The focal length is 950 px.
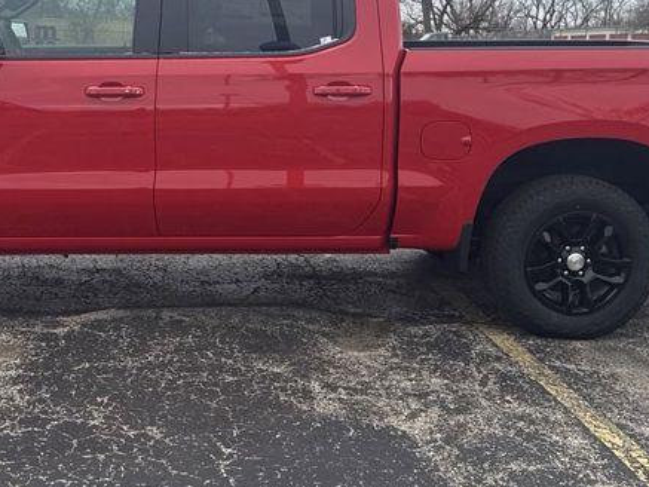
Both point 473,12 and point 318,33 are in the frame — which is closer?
point 318,33

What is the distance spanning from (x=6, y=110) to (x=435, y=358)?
2207mm

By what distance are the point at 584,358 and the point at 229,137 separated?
74.3 inches

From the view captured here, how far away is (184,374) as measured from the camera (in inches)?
157

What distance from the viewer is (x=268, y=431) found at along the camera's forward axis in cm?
352

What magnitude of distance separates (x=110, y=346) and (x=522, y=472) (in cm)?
188

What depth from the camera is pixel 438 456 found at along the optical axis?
3.42 metres

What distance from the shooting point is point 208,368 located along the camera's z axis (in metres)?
4.09

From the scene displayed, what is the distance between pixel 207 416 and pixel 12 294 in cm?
195

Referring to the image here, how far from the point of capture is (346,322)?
192 inches

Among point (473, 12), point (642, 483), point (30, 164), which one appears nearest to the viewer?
point (642, 483)

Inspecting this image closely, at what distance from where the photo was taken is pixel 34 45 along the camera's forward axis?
4.13 meters

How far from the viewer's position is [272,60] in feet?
13.9

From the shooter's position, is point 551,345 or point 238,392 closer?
point 238,392

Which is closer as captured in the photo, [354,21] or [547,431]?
[547,431]

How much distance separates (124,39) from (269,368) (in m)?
1.61

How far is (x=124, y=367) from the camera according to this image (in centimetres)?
403

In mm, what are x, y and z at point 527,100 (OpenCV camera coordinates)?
(903, -653, 4423)

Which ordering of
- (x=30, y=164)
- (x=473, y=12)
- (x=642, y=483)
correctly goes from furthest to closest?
(x=473, y=12) → (x=30, y=164) → (x=642, y=483)

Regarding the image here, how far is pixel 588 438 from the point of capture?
366 cm

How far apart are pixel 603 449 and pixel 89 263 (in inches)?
133

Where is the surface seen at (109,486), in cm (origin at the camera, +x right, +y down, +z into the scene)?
(-69, 77, 304)

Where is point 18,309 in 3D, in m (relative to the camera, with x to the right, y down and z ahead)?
(-1.58, 0.35, 4.79)
